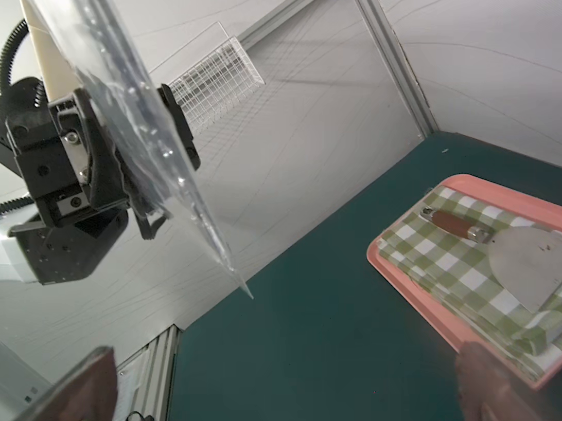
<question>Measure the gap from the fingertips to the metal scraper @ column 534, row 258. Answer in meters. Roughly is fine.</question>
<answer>The fingertips are 0.43 m from the metal scraper @ column 534, row 258.</answer>
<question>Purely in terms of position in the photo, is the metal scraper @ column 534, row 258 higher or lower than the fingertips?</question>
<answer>The metal scraper @ column 534, row 258 is higher in the photo.</answer>
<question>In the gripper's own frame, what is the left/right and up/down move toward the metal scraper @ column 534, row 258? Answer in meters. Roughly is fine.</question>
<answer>To center the metal scraper @ column 534, row 258 on the tool axis, the gripper moves 0.29 m right and 0.18 m down.</answer>
